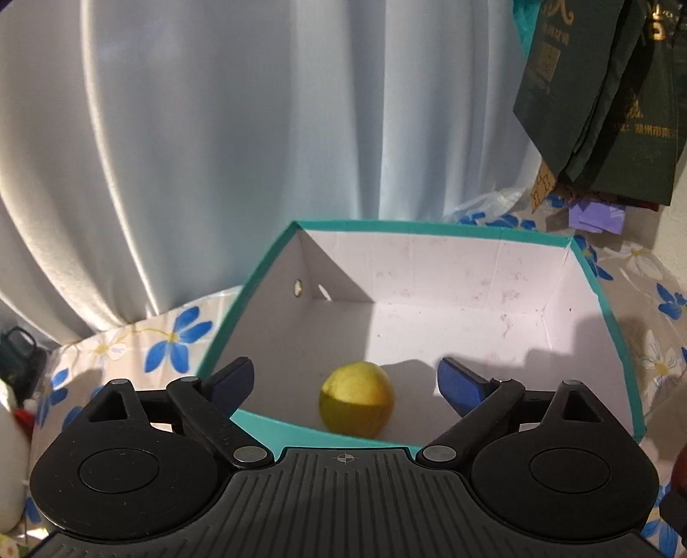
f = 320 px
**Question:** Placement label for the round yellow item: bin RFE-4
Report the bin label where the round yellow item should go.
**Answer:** The round yellow item should go in bin RFE-4.

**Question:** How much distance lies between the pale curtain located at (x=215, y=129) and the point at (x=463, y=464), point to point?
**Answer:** That's roughly 356 mm.

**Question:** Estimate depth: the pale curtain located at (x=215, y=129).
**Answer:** Close to 299 mm.

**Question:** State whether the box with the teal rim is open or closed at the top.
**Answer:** Open

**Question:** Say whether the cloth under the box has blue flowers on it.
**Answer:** Yes, it does.

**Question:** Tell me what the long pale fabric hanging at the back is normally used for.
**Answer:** It is a curtain, normally used to cover a window and block light or give privacy.

